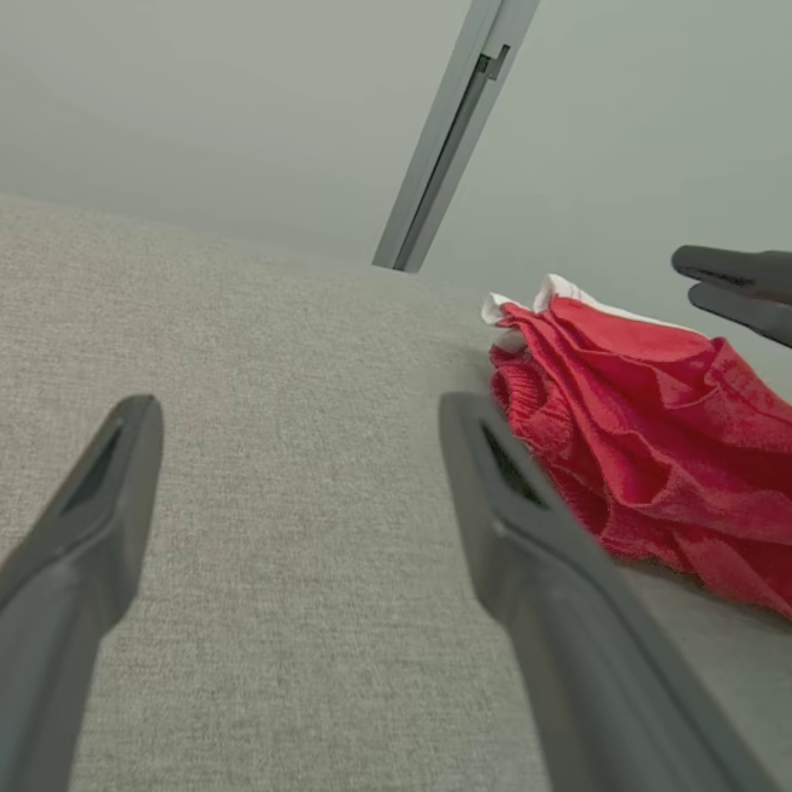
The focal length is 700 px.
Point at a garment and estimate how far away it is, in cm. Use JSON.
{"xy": [706, 480], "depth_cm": 25.3}
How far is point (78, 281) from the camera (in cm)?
33.2
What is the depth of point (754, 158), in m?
0.80
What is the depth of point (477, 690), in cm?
20.8
